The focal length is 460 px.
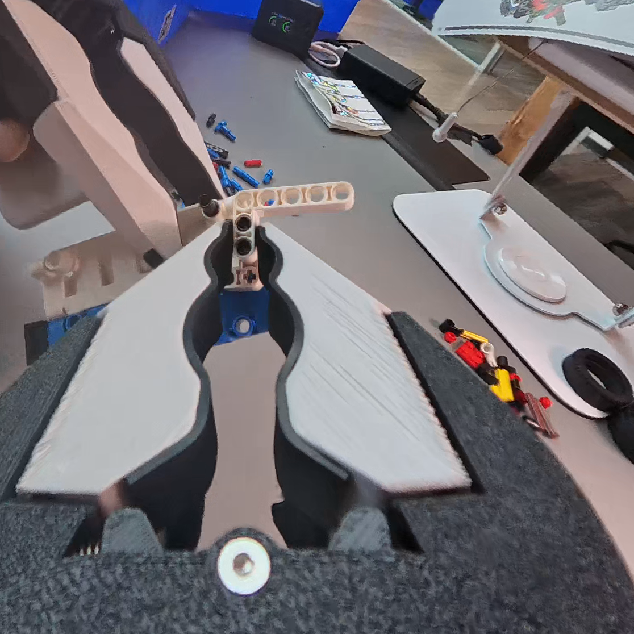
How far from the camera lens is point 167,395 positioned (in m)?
0.076

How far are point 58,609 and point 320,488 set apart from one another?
1.51 inches

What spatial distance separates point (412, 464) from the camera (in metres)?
0.072

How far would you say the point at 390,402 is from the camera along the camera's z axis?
8.1 centimetres

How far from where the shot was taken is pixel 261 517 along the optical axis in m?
0.205

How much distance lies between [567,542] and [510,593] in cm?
1.2

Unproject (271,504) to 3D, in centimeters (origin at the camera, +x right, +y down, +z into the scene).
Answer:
(-2.2, 8.1, 21.0)

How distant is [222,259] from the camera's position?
0.119m

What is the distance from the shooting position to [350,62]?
569 millimetres

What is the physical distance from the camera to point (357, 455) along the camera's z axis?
72 mm

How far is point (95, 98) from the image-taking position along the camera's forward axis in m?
0.129

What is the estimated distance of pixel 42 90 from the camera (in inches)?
4.48

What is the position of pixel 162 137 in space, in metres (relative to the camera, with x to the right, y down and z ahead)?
(-0.062, -0.071, 0.167)

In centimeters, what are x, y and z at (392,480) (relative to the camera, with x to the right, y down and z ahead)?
(1.0, 2.3, 7.0)
